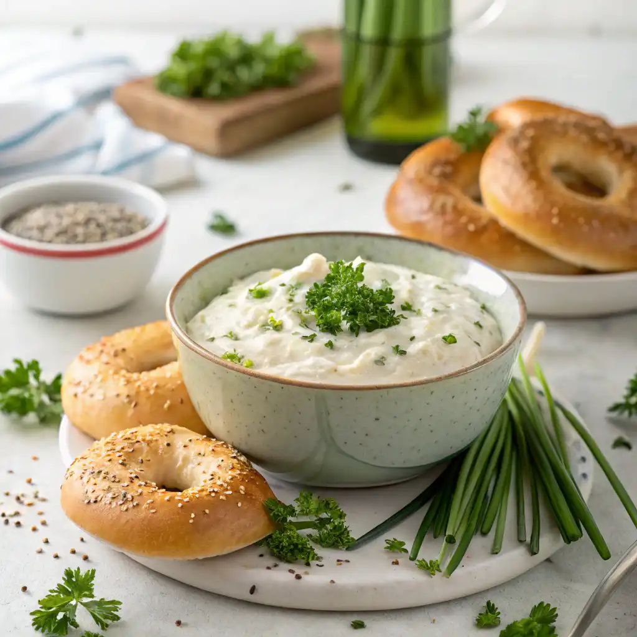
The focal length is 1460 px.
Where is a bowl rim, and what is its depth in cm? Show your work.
Location: (318, 383)
Edge pixels: (165, 312), (525, 322)
Apparent span = √((525 - 165)² + (322 - 312)²) = 360 px
Actual span ≈ 16.8 cm
Depth = focal length · actual span / apparent span = 1460 · 16.8 / 360 = 68.1 cm
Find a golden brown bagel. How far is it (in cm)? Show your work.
Location: (157, 511)
Edge pixels: (63, 482), (264, 509)
Apparent span = √((264 - 63)² + (509 - 482)²) = 203 px
Actual span ≈ 9.1 cm
Depth = focal length · actual span / apparent span = 1460 · 9.1 / 203 = 65.4 cm
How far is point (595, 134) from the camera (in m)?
0.958
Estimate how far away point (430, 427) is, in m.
0.669
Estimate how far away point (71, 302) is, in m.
0.895
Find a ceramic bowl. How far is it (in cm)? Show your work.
Location: (342, 410)
Edge pixels: (181, 367), (507, 380)
Apparent span = √((507 - 181)² + (380 - 367)²) = 326 px
Actual span ≈ 15.2 cm
Depth = focal length · actual span / apparent span = 1460 · 15.2 / 326 = 68.1 cm
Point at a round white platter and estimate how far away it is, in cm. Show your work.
Location: (365, 562)
Edge pixels: (132, 558), (583, 539)
Apparent span = √((583 - 132)² + (558 - 539)²) = 451 px
Actual span ≈ 20.2 cm
Depth = focal length · actual span / apparent span = 1460 · 20.2 / 451 = 65.4 cm
